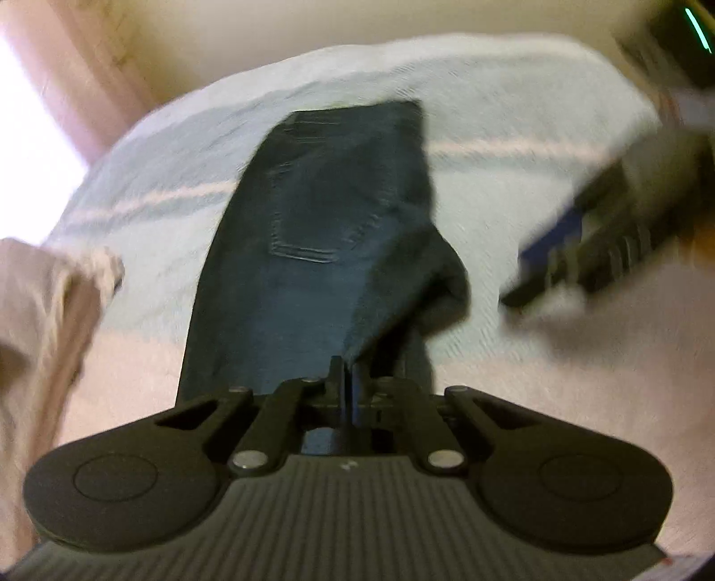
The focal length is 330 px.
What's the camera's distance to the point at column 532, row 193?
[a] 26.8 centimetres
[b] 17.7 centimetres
a
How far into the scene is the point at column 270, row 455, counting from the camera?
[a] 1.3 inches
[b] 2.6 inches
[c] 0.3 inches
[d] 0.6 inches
b
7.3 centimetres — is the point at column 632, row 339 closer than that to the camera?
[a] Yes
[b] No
b
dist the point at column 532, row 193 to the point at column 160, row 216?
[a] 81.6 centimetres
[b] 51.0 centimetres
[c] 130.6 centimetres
b
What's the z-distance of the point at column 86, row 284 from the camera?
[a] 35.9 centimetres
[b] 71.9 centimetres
a
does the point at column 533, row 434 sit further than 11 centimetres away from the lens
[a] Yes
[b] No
b
